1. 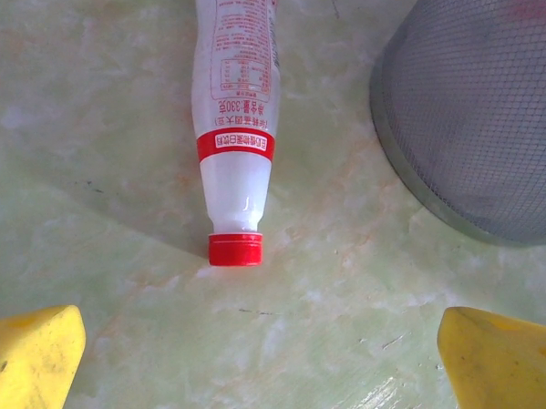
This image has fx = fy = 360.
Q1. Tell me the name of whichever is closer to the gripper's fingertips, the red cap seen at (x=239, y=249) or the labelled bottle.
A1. the red cap

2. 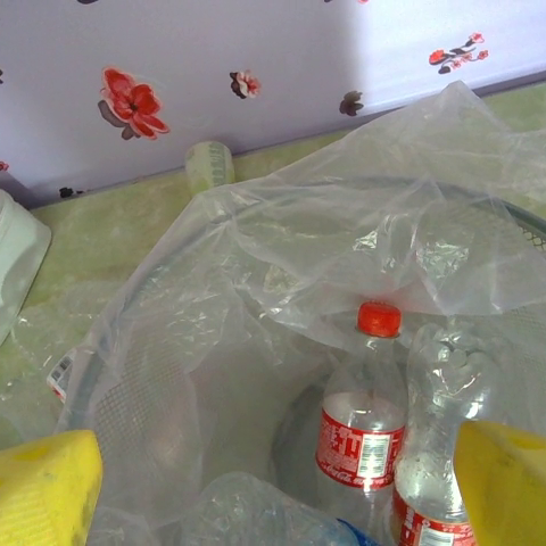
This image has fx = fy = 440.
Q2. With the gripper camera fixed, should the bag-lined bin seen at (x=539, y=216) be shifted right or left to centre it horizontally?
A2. left

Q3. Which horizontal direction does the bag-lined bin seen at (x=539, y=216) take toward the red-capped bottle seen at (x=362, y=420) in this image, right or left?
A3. left

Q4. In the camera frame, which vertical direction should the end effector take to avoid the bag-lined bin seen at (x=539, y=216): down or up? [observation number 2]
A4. down

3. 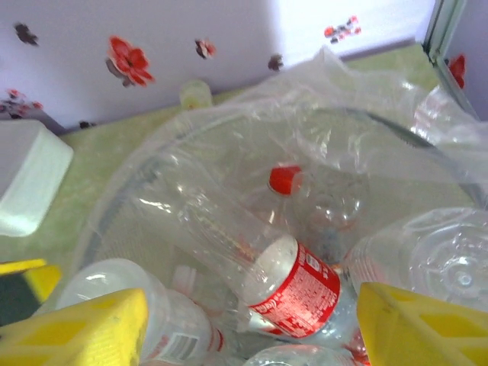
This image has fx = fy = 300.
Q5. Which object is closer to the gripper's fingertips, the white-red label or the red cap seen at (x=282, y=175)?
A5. the white-red label

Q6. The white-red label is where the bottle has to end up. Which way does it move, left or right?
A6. right

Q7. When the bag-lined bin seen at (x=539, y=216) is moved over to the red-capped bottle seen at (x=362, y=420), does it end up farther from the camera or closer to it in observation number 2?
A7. farther

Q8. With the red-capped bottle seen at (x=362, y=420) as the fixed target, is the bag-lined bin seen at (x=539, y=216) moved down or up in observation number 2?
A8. down

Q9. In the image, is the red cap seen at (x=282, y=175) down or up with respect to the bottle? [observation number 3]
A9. up

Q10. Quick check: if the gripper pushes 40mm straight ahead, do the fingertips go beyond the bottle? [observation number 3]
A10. no

